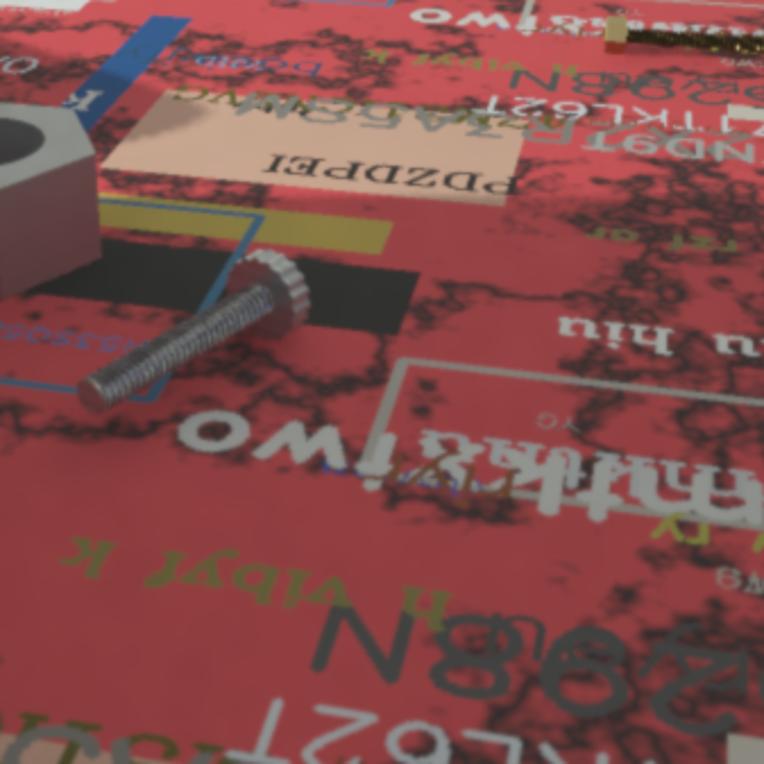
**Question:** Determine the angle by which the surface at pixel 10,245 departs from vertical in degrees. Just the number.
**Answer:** 0

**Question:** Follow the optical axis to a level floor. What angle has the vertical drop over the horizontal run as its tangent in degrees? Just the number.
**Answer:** 30

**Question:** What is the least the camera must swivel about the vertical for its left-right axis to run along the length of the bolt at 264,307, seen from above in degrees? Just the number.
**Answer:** 55

